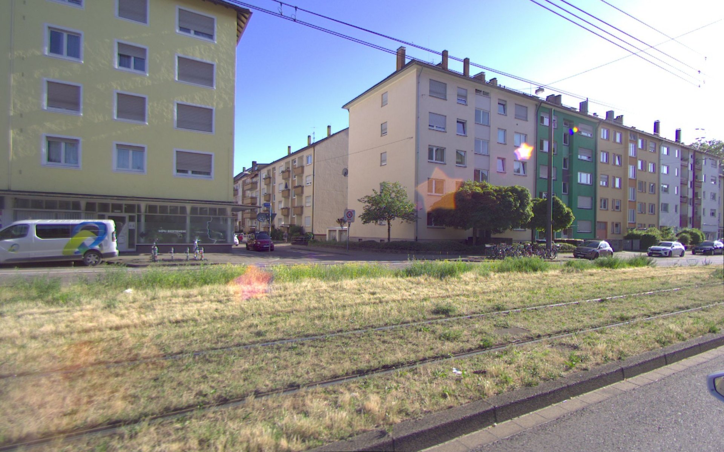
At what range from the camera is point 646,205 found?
53.7 m

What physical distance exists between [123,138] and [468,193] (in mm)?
22883

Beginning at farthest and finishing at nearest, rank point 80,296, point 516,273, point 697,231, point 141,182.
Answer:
point 697,231 → point 141,182 → point 516,273 → point 80,296

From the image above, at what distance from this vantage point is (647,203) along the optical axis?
5409 cm

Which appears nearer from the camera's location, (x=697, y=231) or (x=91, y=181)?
(x=91, y=181)

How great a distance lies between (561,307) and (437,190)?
27.1 metres

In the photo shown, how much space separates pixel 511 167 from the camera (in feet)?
126

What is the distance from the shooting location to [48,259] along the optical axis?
1622cm

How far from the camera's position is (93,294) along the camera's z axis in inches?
292

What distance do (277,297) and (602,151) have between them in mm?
53340

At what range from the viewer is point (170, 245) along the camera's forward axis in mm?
22515

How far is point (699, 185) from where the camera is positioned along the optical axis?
6274cm

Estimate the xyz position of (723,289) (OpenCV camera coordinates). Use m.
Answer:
(9.72, 1.57, 10.06)

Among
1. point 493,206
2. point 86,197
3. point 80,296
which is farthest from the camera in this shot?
point 493,206

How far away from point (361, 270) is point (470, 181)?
26.4 m

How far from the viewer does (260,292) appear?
8.42 metres

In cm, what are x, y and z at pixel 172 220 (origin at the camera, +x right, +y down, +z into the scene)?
(-1421, -58, 2742)

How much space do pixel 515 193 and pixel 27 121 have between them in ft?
100

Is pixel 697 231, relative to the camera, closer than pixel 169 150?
No

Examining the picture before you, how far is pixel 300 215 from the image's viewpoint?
56.3 metres

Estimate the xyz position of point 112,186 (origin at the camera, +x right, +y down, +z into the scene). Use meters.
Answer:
(-14.29, -2.31, 21.01)

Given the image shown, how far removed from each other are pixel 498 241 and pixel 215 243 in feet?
71.9
